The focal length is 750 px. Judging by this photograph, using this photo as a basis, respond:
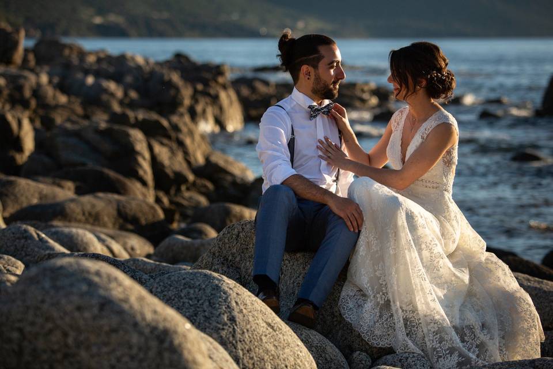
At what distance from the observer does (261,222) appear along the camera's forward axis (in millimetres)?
5145

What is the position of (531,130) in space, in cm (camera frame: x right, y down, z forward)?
(1009, -215, 2980)

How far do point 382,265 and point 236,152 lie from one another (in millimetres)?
19670

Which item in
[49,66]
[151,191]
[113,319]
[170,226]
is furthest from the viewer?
[49,66]

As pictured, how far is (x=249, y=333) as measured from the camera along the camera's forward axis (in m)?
3.91

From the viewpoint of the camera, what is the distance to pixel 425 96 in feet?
18.6

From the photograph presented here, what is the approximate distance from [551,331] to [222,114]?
1056 inches

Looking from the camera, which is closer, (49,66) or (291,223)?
(291,223)

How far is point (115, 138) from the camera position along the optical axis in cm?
1619

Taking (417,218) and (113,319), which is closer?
(113,319)

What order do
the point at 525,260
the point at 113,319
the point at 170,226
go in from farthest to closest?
the point at 170,226, the point at 525,260, the point at 113,319

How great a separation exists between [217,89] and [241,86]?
23.4 ft

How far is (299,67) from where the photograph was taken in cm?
598

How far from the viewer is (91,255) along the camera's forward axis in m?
5.43

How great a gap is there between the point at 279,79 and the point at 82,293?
5881cm

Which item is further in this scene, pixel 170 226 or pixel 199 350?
pixel 170 226

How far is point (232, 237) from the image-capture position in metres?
5.74

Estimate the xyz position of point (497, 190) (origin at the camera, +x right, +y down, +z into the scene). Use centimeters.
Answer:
(513, 14, 1748)

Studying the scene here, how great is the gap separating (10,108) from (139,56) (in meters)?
22.5

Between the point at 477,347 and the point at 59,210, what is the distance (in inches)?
286

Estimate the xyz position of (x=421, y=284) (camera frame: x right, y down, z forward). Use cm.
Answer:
(97, 67, 502)

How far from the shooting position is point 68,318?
2801mm

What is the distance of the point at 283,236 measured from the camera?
5.15m
